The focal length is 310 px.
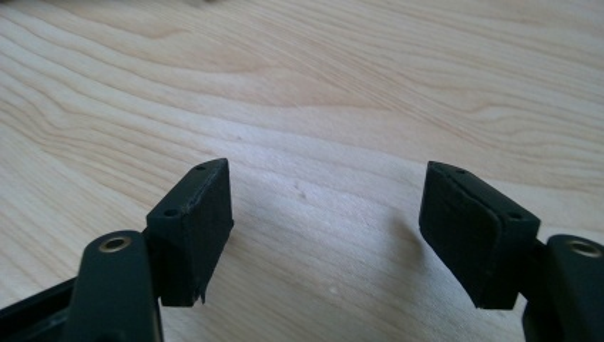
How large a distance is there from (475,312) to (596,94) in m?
0.123

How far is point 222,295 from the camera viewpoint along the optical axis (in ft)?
0.327

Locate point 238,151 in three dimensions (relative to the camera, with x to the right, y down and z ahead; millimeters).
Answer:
(-25, -8, 125)

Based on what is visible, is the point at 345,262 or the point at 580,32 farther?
the point at 580,32

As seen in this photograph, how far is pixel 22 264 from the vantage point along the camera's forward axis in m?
0.103

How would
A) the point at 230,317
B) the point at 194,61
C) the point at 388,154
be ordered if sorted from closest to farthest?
the point at 230,317, the point at 388,154, the point at 194,61

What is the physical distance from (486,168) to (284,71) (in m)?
0.097

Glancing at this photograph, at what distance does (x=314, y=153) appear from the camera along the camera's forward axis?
0.125 m

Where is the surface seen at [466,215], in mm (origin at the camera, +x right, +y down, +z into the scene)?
(40, 11, 74)

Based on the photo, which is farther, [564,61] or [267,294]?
[564,61]

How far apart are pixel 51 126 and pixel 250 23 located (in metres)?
0.102

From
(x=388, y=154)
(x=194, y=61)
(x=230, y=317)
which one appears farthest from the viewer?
(x=194, y=61)

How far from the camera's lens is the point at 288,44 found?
0.154 m

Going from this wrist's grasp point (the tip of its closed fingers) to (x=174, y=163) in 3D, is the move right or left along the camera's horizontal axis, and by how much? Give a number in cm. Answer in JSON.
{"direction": "left", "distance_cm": 5.9}

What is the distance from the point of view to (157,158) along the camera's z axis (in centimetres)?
12.2

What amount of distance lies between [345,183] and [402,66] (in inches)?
2.76

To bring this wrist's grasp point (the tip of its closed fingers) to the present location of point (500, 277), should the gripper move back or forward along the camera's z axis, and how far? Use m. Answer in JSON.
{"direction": "back", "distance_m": 0.045}

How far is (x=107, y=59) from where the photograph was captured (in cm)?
14.6

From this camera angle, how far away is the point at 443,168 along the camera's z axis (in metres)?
0.086

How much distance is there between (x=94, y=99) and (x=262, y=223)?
0.312 feet

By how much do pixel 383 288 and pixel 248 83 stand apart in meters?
0.102

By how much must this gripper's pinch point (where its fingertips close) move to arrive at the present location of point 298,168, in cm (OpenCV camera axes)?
(-1.0, -0.7, 0.9)

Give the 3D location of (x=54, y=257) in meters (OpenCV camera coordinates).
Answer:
(-0.083, 0.029, 0.104)

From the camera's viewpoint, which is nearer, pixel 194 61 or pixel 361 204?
pixel 361 204

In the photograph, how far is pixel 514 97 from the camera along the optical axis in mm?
141

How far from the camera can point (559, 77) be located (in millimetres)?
148

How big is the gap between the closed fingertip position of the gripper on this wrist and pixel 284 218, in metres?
0.019
